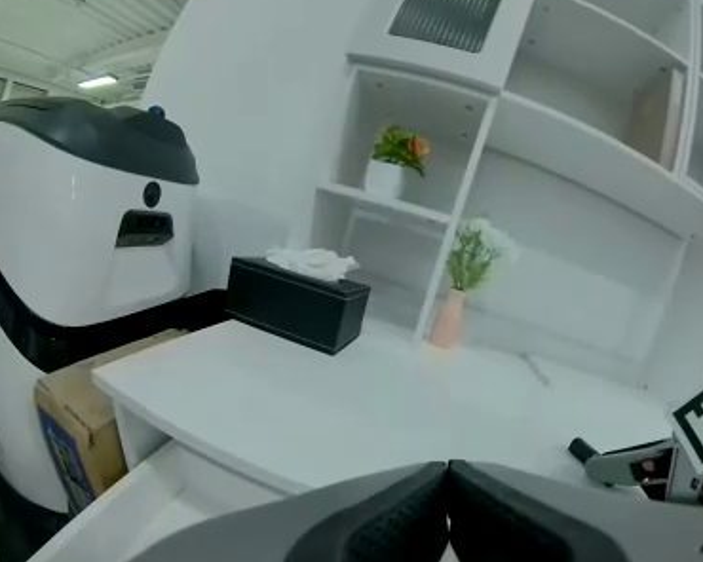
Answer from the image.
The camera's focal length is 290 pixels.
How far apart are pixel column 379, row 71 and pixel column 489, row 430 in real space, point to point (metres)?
0.629 m
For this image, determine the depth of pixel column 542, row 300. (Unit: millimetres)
643 mm
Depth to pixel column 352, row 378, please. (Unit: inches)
14.2 in
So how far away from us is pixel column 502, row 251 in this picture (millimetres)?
509 mm
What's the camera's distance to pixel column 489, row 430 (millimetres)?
280 mm
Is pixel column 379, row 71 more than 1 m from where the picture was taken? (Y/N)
N
